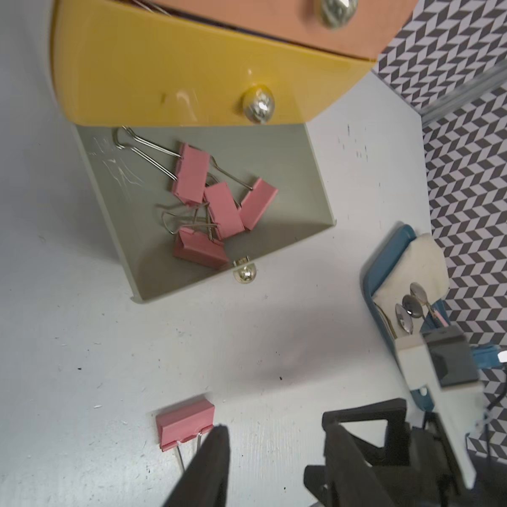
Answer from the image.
Does the hand show up to the right of the binder clip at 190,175 in the frame? Return a boolean.
true
Is the drawer at 145,69 over to the left of my hand? Return a boolean.
true
quick depth q: does the binder clip need to go farther from the cam or closer to the cam to get to the drawer at 145,69?
closer
